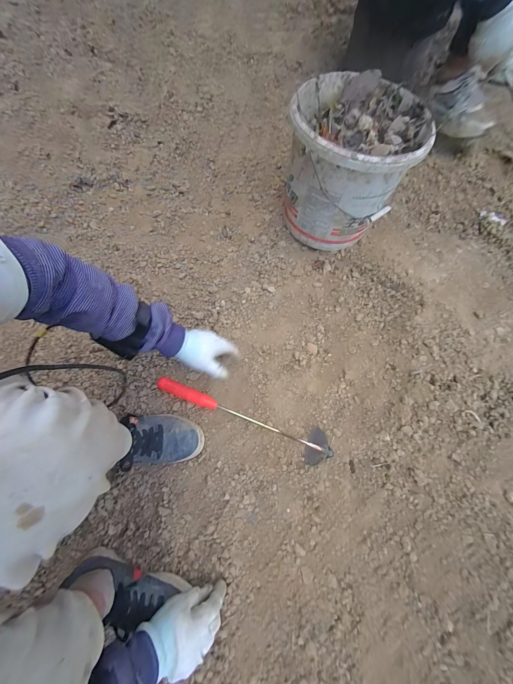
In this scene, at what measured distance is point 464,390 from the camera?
52.2 cm

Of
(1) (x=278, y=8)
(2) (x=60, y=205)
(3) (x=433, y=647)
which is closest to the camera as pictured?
(3) (x=433, y=647)

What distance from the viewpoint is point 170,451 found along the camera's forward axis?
0.479 meters

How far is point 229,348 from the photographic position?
485 millimetres

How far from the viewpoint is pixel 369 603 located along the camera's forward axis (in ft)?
1.417

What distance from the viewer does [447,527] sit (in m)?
0.452

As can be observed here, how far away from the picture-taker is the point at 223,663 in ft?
1.337

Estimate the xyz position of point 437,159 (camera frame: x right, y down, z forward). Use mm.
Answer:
(524, -530, 750)

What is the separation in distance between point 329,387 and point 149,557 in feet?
1.500

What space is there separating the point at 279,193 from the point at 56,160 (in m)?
0.683

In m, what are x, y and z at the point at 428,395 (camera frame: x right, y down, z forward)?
(0.342, 0.106, 0.514)

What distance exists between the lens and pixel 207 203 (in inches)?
28.60

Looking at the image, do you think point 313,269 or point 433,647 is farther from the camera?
point 313,269

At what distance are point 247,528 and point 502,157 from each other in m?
1.151

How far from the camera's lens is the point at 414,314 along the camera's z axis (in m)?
0.586

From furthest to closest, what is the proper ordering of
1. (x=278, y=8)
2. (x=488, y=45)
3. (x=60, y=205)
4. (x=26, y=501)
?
(x=278, y=8), (x=60, y=205), (x=488, y=45), (x=26, y=501)

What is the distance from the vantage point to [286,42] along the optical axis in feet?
3.238

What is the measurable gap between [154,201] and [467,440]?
948mm

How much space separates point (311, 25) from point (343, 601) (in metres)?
1.787

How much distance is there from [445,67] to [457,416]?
895 millimetres

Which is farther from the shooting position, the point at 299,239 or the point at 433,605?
the point at 299,239

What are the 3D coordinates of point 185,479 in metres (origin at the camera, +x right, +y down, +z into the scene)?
(-0.136, 0.264, 0.496)
